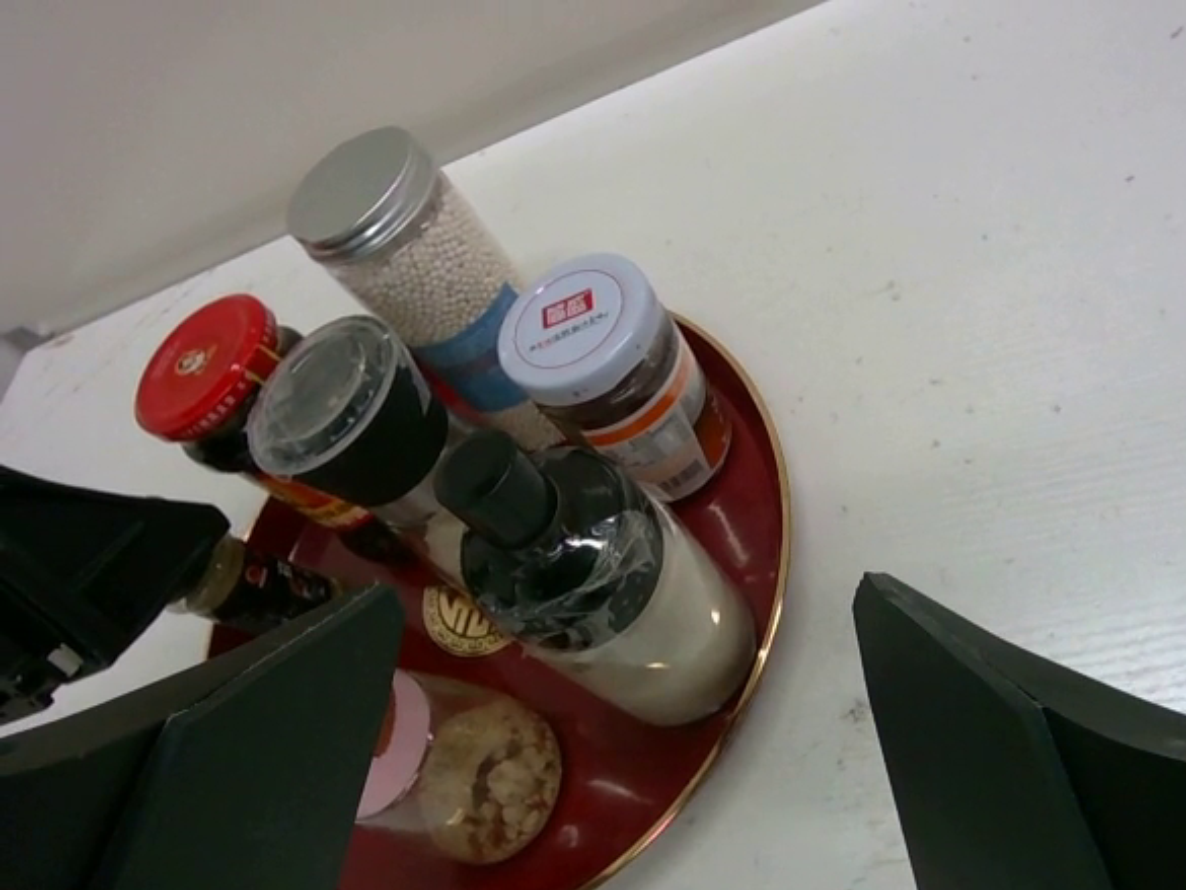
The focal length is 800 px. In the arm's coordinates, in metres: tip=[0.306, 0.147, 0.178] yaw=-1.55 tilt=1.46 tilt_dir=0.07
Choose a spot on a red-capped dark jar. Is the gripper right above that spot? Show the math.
Red-capped dark jar: at (199, 384)
Going straight down, the gripper lands at: (839, 781)
Gap right in the image ≈ -0.182 m
Gap up in the image ≈ 0.131 m
Image right, in the arm's axes = (cos(yaw), sin(yaw)) = (cos(-1.55), sin(-1.55)) = (0.021, -1.000)
Image up, in the arm's axes = (-sin(yaw), cos(yaw)) = (1.000, 0.021)
Move = gap right × image right + gap up × image up = -0.182 × (0.021, -1.000) + 0.131 × (1.000, 0.021) = (0.127, 0.185) m
New position = tip + move = (0.306, 0.147) + (0.127, 0.185) = (0.433, 0.332) m
Length of the move = √(0.127² + 0.185²) = 0.224 m
Lined up (within 0.02 m)? 0.224 ≥ 0.02, so no
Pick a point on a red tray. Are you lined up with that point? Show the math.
Red tray: at (633, 775)
Going straight down, the gripper lands at: (839, 781)
Gap right in the image ≈ -0.074 m
Gap up in the image ≈ 0.010 m
Image right, in the arm's axes = (cos(yaw), sin(yaw)) = (cos(-1.55), sin(-1.55)) = (0.021, -1.000)
Image up, in the arm's axes = (-sin(yaw), cos(yaw)) = (1.000, 0.021)
Move = gap right × image right + gap up × image up = -0.074 × (0.021, -1.000) + 0.010 × (1.000, 0.021) = (0.008, 0.074) m
New position = tip + move = (0.306, 0.147) + (0.008, 0.074) = (0.314, 0.221) m
Length of the move = √(0.008² + 0.074²) = 0.074 m
Lined up (within 0.02 m)? 0.074 ≥ 0.02, so no
